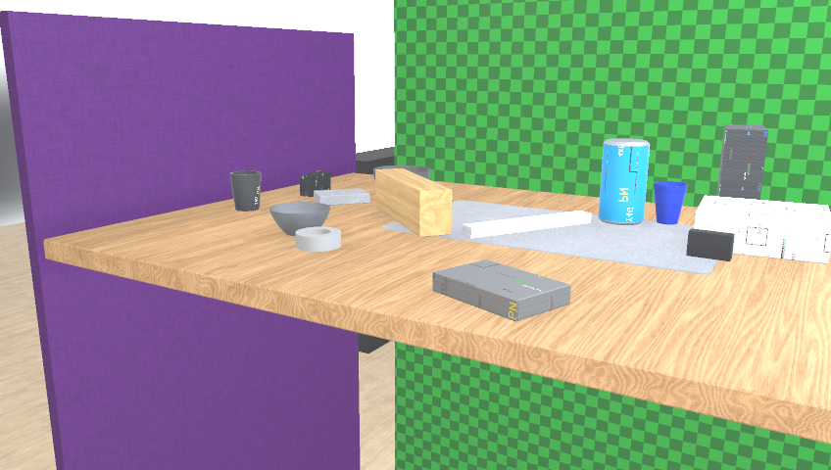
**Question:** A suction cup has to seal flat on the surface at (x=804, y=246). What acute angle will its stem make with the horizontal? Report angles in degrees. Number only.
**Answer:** 0

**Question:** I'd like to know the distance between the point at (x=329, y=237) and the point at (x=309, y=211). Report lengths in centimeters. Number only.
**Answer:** 14.0

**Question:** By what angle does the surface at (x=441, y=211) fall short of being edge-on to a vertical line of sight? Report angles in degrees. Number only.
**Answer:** 0

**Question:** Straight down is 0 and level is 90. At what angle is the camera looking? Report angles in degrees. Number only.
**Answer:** 76

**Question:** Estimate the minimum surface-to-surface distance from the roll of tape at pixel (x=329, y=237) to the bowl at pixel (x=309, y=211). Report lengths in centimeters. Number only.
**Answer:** 1.4

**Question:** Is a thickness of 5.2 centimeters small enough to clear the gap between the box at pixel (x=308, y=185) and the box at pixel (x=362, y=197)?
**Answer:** no

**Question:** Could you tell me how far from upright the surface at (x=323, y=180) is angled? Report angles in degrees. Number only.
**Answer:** 0

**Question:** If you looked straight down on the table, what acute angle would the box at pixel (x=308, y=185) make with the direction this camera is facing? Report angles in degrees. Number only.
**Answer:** 21

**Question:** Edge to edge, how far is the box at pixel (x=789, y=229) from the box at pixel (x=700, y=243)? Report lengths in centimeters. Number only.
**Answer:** 2.3

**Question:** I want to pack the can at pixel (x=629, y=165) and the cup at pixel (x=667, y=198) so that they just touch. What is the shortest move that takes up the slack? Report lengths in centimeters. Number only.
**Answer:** 1.1

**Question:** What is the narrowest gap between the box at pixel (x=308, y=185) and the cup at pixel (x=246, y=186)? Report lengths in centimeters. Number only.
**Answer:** 11.3

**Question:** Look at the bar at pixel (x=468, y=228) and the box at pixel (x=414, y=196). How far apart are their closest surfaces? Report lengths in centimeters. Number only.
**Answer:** 1.4

